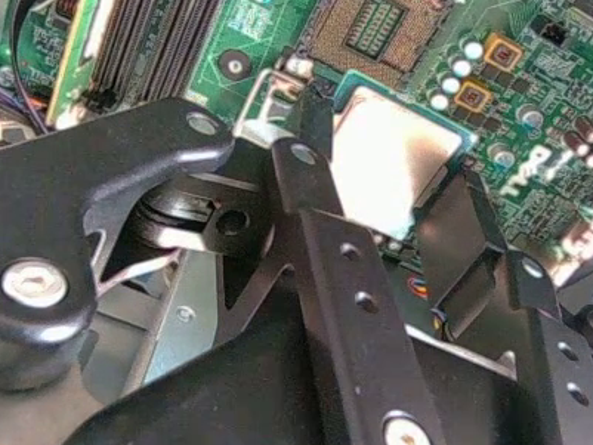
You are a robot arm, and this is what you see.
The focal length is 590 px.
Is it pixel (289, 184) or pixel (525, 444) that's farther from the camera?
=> Pixel (289, 184).
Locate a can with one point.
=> Can't see any can.
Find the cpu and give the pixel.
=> (391, 139)
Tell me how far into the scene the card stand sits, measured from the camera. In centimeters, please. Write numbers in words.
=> Card stand not found.
